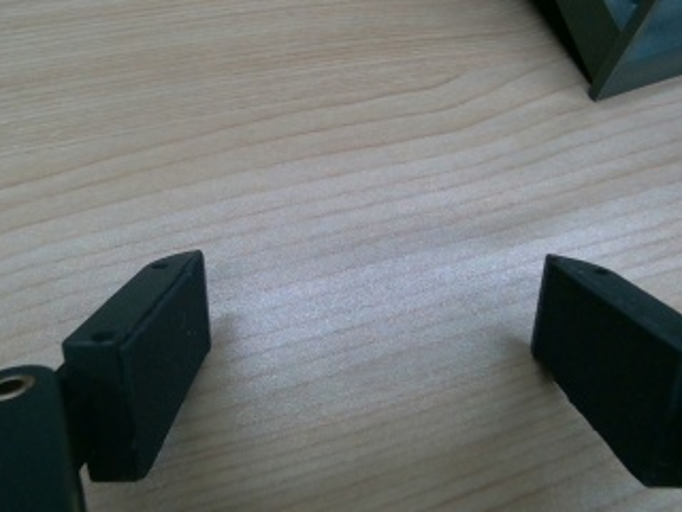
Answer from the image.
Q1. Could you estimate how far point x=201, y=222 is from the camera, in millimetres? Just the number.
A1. 125

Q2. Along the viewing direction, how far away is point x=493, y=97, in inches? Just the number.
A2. 5.9

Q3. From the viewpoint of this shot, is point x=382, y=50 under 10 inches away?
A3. Yes

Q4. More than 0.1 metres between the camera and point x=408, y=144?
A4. Yes

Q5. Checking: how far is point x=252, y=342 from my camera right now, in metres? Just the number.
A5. 0.110

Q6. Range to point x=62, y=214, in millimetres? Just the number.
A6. 124

